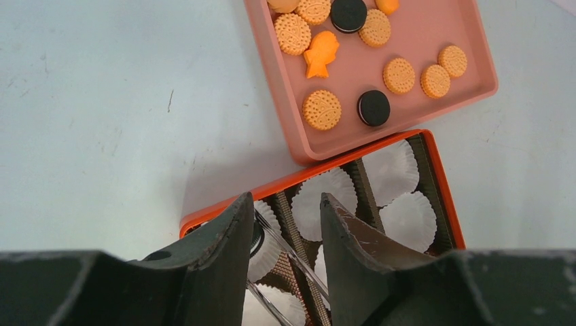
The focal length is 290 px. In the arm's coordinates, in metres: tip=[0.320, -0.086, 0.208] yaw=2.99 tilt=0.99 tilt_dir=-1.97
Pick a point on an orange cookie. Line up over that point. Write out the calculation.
Orange cookie: at (322, 109)
Going straight down, the gripper lands at: (227, 190)
Offset right in the picture ~ 0.107 m
Offset up in the picture ~ 0.096 m
Picture right, in the arm's axes = (cos(yaw), sin(yaw)) = (cos(2.99), sin(2.99)) = (-0.989, 0.151)
Picture up, in the arm's axes = (-sin(yaw), cos(yaw)) = (-0.151, -0.989)
Move = offset right * picture right + offset up * picture up = 0.107 * (-0.989, 0.151) + 0.096 * (-0.151, -0.989) = (-0.120, -0.079) m
Goal = tip + move = (0.320, -0.086) + (-0.120, -0.079) = (0.200, -0.165) m
Length of the move = sqrt((-0.120)**2 + (-0.079)**2) = 0.144 m
Already lined up (within 0.02 m)? 0.144 >= 0.02, so no
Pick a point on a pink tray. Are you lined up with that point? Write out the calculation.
Pink tray: at (435, 24)
Going straight down, the gripper lands at: (227, 190)
Offset right in the picture ~ 0.297 m
Offset up in the picture ~ 0.243 m
Picture right, in the arm's axes = (cos(yaw), sin(yaw)) = (cos(2.99), sin(2.99)) = (-0.989, 0.151)
Picture up, in the arm's axes = (-sin(yaw), cos(yaw)) = (-0.151, -0.989)
Move = offset right * picture right + offset up * picture up = 0.297 * (-0.989, 0.151) + 0.243 * (-0.151, -0.989) = (-0.330, -0.195) m
Goal = tip + move = (0.320, -0.086) + (-0.330, -0.195) = (-0.010, -0.281) m
Length of the move = sqrt((-0.330)**2 + (-0.195)**2) = 0.383 m
Lined up (within 0.02 m)? 0.383 >= 0.02, so no
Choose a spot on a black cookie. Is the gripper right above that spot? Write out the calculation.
Black cookie: at (373, 101)
Going straight down, the gripper lands at: (227, 190)
Offset right in the picture ~ 0.178 m
Offset up in the picture ~ 0.112 m
Picture right, in the arm's axes = (cos(yaw), sin(yaw)) = (cos(2.99), sin(2.99)) = (-0.989, 0.151)
Picture up, in the arm's axes = (-sin(yaw), cos(yaw)) = (-0.151, -0.989)
Move = offset right * picture right + offset up * picture up = 0.178 * (-0.989, 0.151) + 0.112 * (-0.151, -0.989) = (-0.193, -0.084) m
Goal = tip + move = (0.320, -0.086) + (-0.193, -0.084) = (0.127, -0.170) m
Length of the move = sqrt((-0.193)**2 + (-0.084)**2) = 0.210 m
Lined up (within 0.02 m)? 0.210 >= 0.02, so no
